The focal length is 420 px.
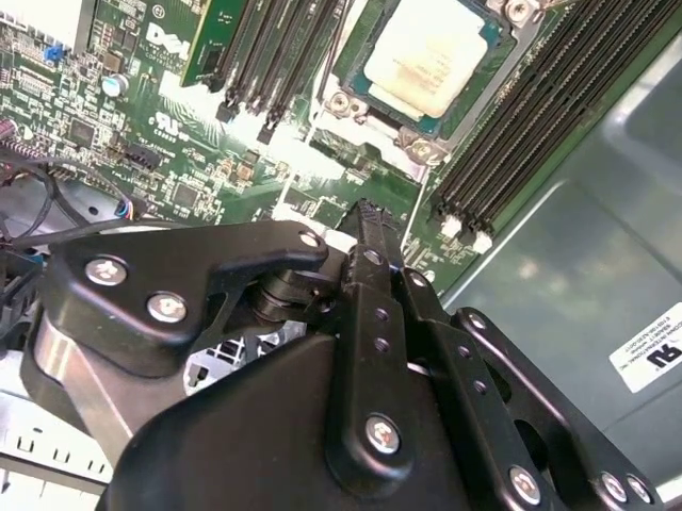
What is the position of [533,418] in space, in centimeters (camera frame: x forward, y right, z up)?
(9.8, 4.5, -3.9)

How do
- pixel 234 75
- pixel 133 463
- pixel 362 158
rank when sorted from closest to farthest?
pixel 133 463
pixel 234 75
pixel 362 158

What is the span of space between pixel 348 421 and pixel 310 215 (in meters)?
0.181

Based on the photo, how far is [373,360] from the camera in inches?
3.02

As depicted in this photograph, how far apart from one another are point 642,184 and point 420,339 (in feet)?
0.429

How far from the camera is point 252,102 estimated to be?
7.74 inches

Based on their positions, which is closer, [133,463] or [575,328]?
[133,463]

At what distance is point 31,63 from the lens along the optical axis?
0.640 feet

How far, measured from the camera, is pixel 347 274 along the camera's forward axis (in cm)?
11.1

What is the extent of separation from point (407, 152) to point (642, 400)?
0.138 metres

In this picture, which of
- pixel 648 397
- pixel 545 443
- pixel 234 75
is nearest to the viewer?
pixel 545 443

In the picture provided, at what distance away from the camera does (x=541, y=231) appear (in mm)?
210

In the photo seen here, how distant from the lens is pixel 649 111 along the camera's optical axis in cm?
18.4

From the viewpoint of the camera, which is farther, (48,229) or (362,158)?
(48,229)

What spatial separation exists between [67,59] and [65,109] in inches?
0.97

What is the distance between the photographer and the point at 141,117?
20.8cm

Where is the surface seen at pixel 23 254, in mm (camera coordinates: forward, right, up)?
(204, -154, -1)

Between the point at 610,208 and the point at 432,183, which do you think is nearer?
the point at 610,208

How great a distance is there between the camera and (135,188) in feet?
0.755

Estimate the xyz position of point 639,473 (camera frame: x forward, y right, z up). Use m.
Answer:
(0.087, 0.063, -0.046)

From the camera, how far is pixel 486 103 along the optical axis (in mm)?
199

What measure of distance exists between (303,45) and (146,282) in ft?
0.496

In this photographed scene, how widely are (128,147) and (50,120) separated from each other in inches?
1.53
